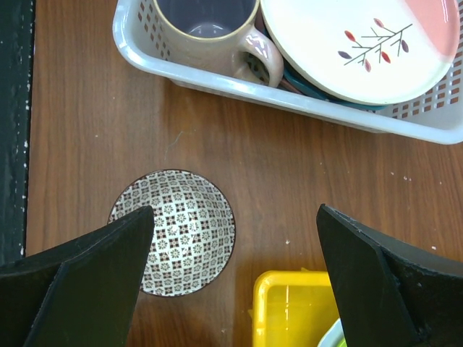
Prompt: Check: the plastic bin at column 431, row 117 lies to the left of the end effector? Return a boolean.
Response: False

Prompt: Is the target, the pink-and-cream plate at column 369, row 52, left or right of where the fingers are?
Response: right

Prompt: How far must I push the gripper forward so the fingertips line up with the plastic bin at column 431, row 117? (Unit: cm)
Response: 16.1

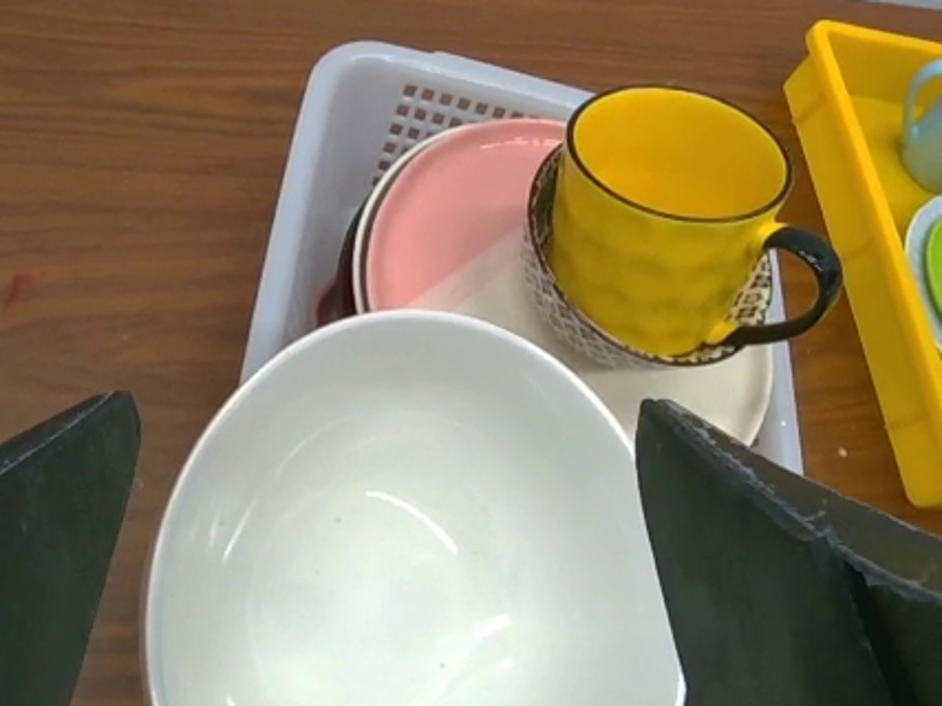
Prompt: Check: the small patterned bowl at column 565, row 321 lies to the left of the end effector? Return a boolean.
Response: False

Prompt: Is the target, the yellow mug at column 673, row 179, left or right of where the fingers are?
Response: right

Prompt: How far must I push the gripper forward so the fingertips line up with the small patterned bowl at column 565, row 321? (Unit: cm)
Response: 13.8

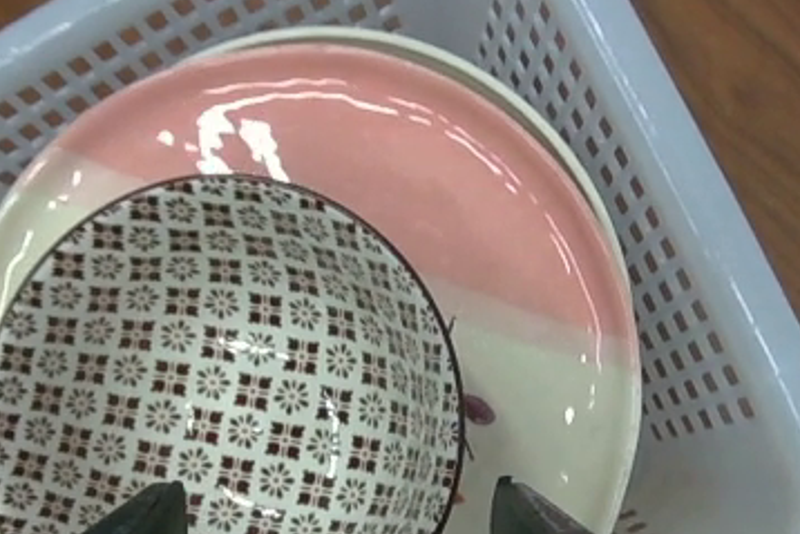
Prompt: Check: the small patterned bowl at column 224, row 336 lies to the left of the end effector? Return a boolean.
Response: True

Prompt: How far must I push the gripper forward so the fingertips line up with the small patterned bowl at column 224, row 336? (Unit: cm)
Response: 7.7

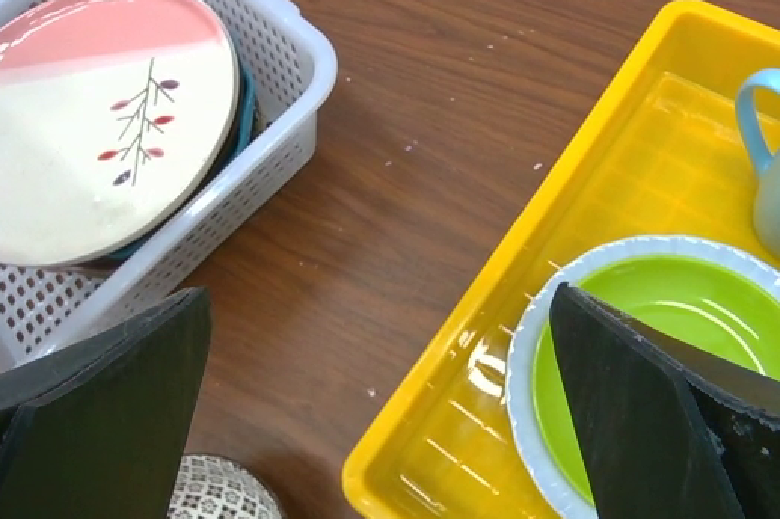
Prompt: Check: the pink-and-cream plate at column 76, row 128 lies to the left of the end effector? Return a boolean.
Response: True

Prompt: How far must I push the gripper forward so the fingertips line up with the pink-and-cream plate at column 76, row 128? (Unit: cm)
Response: 20.3

